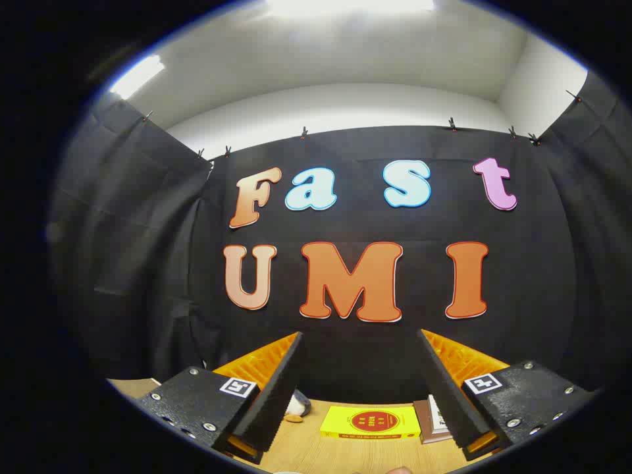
Report the depth value at point (240, 199). (in centimeters)
Answer:
Close to 107.5 cm.
Report the depth value at point (406, 113). (in centimeters)
Answer:
Close to 102.3 cm.
Report the depth value at point (457, 288). (in centimeters)
Answer:
Close to 58.2 cm.
Report the depth value at point (417, 191). (in centimeters)
Answer:
Close to 72.7 cm.
Report the depth value at point (218, 216). (in centimeters)
Answer:
Close to 112.7 cm.
Report the depth value at point (391, 191). (in centimeters)
Answer:
Close to 76.7 cm.
From where this photo was taken, how far away is point (201, 151) in centimeters?
Answer:
Around 140.0 cm.
Estimate the real-world distance between point (201, 151) and point (240, 199). (in centimeters)
Answer:
That's roughly 82.7 cm.
